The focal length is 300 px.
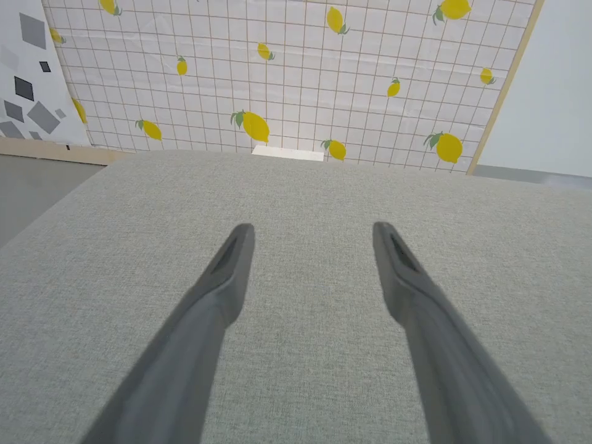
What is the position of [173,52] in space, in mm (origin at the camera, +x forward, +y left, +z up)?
(803, 338, 471)

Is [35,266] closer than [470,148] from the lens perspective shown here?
Yes

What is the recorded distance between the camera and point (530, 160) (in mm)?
1056

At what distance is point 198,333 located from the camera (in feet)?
0.23

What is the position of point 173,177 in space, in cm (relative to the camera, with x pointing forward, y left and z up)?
(37.6, 15.4, 5.6)

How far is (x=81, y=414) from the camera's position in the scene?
16.8 centimetres

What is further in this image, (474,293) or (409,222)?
(409,222)

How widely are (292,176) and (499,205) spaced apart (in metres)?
0.26

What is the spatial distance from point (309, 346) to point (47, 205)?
1.06 m

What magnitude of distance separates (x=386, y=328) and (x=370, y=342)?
1.7cm

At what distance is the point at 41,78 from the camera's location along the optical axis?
88.7 cm

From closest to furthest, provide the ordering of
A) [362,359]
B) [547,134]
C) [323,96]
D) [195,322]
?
[195,322], [362,359], [323,96], [547,134]

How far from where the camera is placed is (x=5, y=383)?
178 millimetres

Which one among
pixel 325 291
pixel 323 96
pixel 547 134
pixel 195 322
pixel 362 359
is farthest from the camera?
pixel 547 134

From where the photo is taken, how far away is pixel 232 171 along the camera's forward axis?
388mm

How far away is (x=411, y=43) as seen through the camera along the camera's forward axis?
2.389ft

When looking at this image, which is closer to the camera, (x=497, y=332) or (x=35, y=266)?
(x=497, y=332)

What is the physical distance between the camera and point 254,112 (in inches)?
34.89

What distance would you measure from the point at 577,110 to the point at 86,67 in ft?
5.14

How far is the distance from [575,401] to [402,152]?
819 millimetres

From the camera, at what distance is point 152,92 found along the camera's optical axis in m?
0.88

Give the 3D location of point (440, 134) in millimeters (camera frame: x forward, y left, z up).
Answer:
(863, -429, 263)

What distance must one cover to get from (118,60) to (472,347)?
106.7cm
